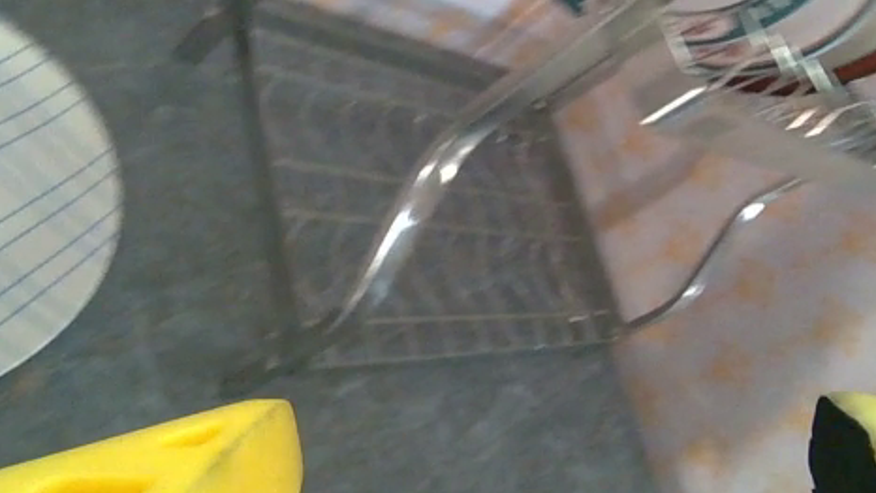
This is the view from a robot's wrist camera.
Q1. What advance is still needed to bring the fingertips level with the plate at (36, 190)? I need it in cm. Reply in plain English.
A1. Along where the gripper points, the separation between its tips and the plate at (36, 190) is 30.4 centimeters.

Q2. How far are the pincers' tips from the dish rack at (781, 96)? I need it in cm. Reply in plain English.
A2. The separation between the fingertips and the dish rack at (781, 96) measures 35.9 centimeters.

Q3. How much lateral travel brings the tool tip in line with the plate at (36, 190)? I need it in cm. Reply in plain English.
A3. In the left-right direction, the plate at (36, 190) is displaced from the claw by 30.2 centimeters to the left.

